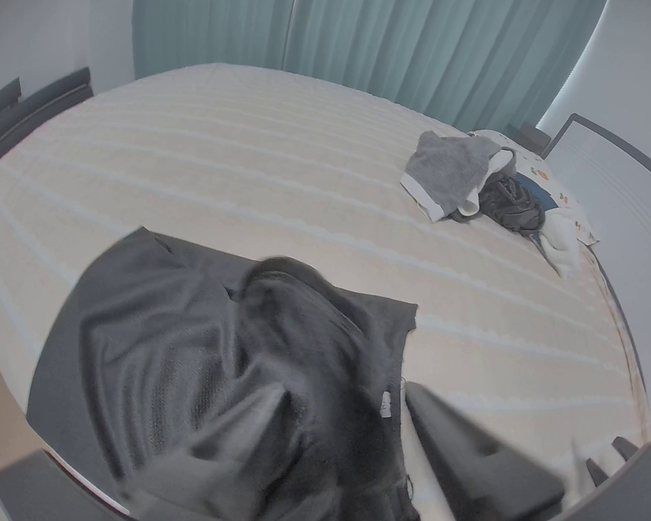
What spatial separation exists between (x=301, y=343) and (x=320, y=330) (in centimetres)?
1.8

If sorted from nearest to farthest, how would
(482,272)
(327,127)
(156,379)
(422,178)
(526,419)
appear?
1. (156,379)
2. (526,419)
3. (482,272)
4. (422,178)
5. (327,127)

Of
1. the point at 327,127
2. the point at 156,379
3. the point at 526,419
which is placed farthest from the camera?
the point at 327,127

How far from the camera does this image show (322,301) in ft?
0.58

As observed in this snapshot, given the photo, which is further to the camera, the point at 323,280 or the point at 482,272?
the point at 482,272

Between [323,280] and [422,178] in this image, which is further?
[422,178]

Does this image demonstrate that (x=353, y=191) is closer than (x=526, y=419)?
No

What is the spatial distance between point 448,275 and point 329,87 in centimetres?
99.7

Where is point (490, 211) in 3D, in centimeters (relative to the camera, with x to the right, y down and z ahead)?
(34.0, -10.8, 38.5)

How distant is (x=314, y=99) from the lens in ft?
2.10

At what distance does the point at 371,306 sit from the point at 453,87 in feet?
5.22

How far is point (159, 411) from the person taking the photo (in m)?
0.11

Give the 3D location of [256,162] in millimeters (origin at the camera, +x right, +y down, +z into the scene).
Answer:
(-106, -148, 319)

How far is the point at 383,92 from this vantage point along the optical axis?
3.942 feet

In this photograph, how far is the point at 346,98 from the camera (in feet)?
2.48

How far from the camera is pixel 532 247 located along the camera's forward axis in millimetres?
372

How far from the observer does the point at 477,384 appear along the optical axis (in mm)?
168

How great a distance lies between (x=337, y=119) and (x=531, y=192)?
1.620ft

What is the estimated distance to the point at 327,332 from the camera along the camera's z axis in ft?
0.53

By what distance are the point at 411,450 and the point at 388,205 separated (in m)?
0.30

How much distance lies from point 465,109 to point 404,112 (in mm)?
709

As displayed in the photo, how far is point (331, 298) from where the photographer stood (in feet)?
0.60

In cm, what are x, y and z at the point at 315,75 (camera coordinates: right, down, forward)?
(-8.8, -123.3, 123.8)
